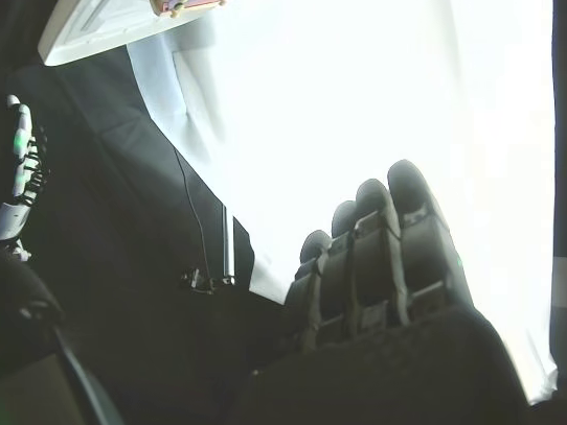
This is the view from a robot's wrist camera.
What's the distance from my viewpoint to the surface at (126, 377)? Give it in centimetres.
75.4
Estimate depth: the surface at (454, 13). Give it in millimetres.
336
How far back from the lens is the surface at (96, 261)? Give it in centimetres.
72.3
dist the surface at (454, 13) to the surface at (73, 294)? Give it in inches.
32.3
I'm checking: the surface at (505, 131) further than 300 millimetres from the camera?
yes
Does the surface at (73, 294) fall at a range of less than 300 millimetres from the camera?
no
